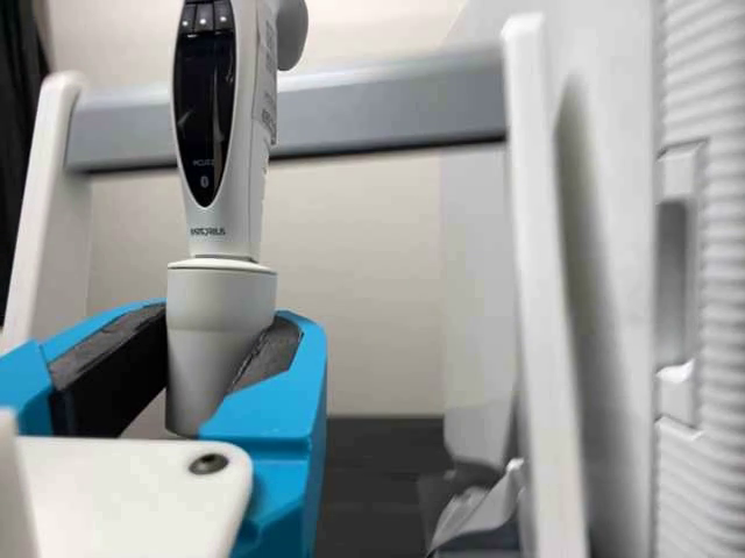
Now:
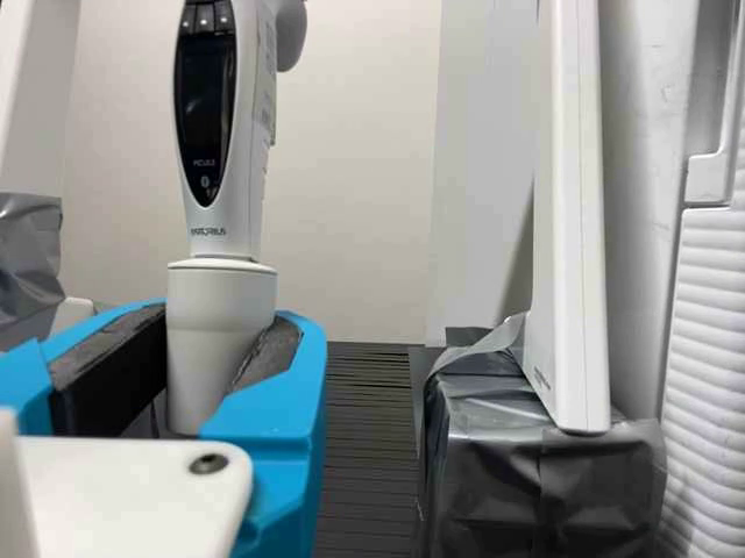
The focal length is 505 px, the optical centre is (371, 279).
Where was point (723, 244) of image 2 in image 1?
[695, 467]
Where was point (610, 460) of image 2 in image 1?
out of view
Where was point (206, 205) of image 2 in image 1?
on the gripper
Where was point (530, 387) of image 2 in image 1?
out of view
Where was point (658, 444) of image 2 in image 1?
out of view
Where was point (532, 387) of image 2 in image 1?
out of view
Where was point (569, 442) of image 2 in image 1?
out of view
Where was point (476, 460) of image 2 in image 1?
out of view
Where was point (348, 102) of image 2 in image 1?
[361, 178]
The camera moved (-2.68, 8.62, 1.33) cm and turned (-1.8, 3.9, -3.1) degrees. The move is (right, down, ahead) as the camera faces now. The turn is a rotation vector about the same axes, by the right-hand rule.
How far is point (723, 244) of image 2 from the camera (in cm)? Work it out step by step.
In image 1: (695, 467)
Lens distortion: too large to triangulate
Estimated depth ≈ 19.6 cm
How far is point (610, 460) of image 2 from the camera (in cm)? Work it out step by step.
In image 1: out of view, so can't triangulate
Estimated depth ≈ 20.3 cm
